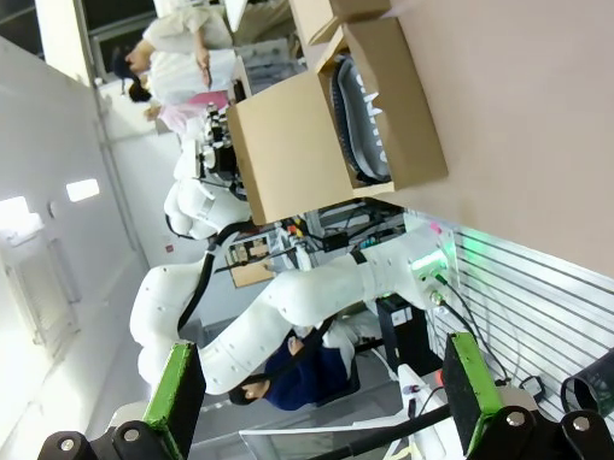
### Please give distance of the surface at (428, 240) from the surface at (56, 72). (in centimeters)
475.8 cm

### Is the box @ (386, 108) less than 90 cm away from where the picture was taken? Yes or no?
Yes

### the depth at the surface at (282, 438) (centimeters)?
86.8 cm

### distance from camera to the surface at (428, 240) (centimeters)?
96.9 cm

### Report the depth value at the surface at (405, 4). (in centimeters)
53.3 cm

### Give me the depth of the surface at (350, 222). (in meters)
3.022 m

